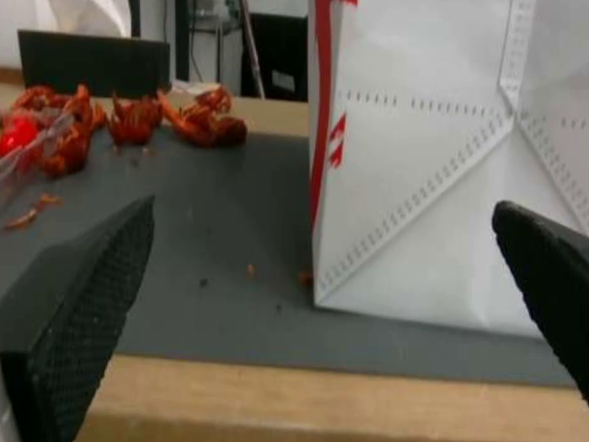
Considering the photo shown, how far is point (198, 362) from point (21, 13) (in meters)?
0.752

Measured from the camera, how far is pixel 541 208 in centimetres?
22.6

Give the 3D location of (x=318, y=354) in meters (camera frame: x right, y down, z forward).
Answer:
(0.013, 0.053, 0.223)

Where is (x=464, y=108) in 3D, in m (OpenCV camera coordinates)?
(0.090, -0.045, 0.214)

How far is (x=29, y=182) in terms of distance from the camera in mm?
355

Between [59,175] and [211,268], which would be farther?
[59,175]

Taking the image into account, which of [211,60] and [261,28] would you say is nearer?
[211,60]

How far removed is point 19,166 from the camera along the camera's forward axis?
13.19 inches

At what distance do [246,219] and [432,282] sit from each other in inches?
6.37

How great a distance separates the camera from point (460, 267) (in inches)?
9.32

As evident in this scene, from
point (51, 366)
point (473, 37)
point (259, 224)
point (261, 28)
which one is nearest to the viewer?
point (51, 366)

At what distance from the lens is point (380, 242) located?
0.235m

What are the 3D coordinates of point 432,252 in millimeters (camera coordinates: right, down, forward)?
(79, 13, 235)

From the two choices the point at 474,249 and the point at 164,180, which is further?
the point at 164,180

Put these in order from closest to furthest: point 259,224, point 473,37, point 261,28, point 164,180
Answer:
1. point 473,37
2. point 259,224
3. point 164,180
4. point 261,28

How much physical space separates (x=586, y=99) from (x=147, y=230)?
22.1 centimetres

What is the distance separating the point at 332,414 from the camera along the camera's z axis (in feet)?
0.638

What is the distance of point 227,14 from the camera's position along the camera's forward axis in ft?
7.521

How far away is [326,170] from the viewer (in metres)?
0.226

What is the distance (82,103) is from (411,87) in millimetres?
435

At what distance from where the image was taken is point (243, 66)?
258.1 cm

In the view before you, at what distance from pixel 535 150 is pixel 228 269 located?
193 mm

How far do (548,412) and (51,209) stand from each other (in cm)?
36.1
